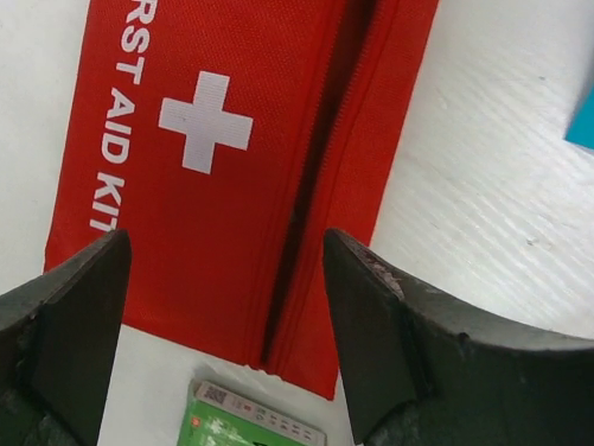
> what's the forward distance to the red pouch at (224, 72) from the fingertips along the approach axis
5.3 centimetres.
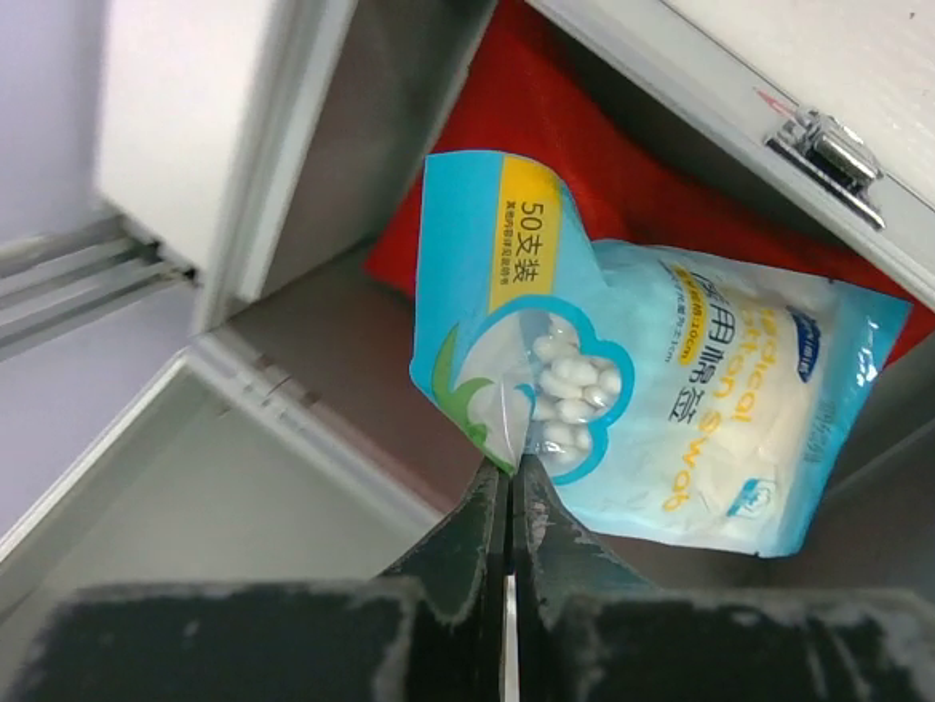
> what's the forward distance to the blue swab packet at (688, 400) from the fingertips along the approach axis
1.4 centimetres.
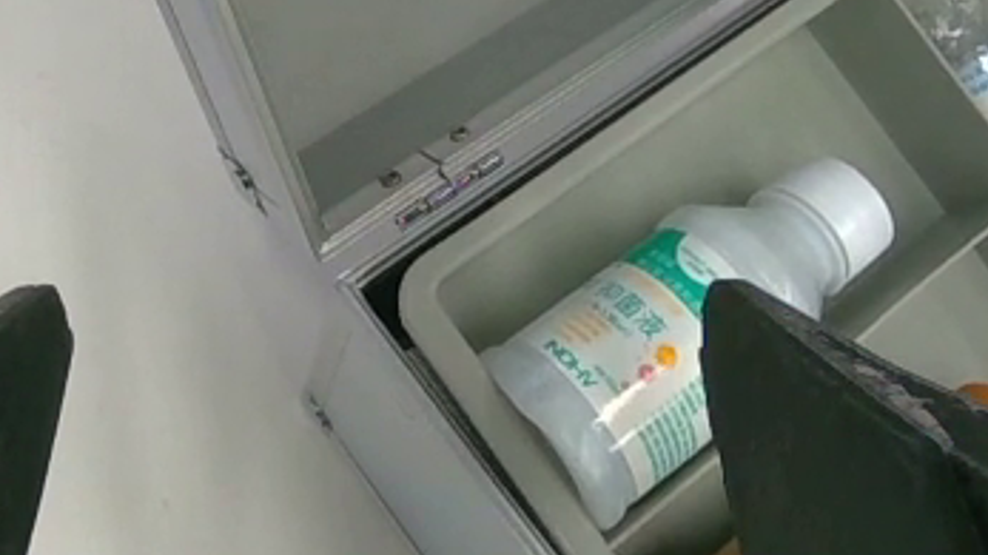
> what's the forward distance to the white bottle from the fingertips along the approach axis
4.3 centimetres.
